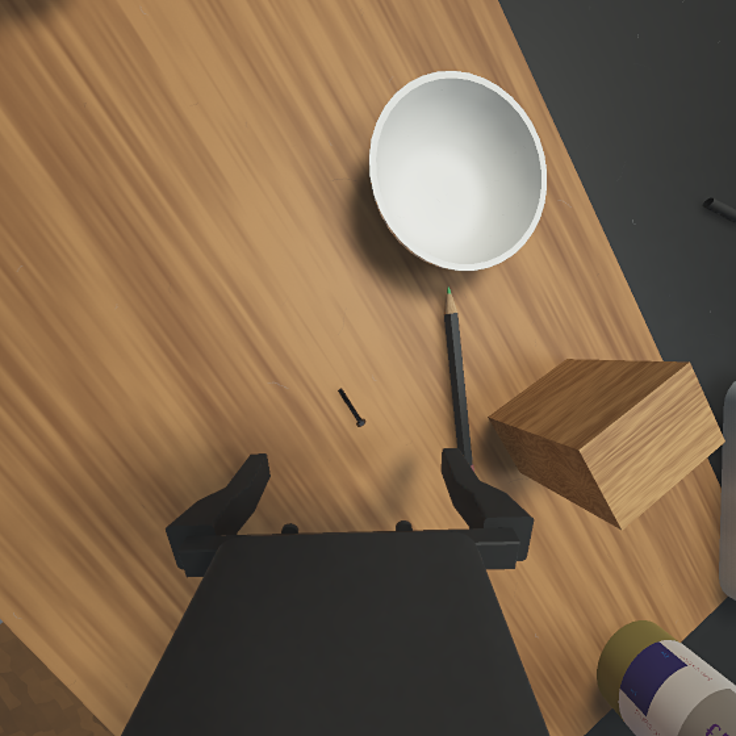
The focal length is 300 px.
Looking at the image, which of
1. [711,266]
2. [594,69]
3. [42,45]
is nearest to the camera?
[42,45]

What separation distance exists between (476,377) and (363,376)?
0.07 meters

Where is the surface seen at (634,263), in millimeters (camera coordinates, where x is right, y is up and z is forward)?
(171, 67, 196)

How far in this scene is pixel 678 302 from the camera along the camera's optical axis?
0.670 ft

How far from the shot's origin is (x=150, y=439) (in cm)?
14.6

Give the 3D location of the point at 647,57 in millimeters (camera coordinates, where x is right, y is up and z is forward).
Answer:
(174, 194, 190)

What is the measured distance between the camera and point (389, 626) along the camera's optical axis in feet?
0.21

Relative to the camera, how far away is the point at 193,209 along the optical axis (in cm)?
14.5

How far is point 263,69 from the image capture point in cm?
14.8

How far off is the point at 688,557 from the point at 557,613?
0.11 meters

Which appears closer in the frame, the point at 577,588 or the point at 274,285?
the point at 274,285

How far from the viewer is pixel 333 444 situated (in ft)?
0.54

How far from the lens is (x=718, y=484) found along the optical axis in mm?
219

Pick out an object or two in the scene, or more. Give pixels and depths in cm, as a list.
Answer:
- bowl (458, 171): 16.5 cm
- bolt (352, 409): 16.1 cm
- block (610, 433): 12.2 cm
- pencil (458, 379): 16.7 cm

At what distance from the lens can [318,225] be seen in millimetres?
156

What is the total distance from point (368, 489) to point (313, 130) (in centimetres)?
19.0

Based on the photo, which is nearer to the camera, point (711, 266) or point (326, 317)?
point (326, 317)

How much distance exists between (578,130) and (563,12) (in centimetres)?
6.6
